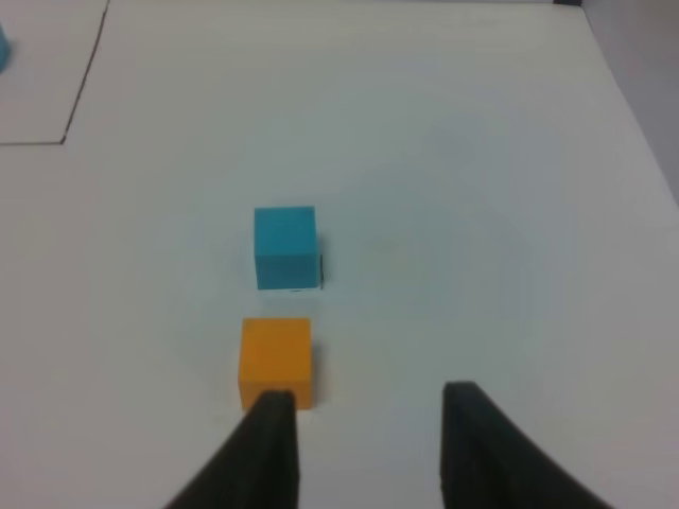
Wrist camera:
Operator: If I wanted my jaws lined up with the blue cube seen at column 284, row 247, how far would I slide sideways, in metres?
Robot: left by 0.037
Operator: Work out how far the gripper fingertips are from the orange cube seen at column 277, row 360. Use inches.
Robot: 9.4
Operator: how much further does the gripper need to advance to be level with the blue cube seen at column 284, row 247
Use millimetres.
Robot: 276
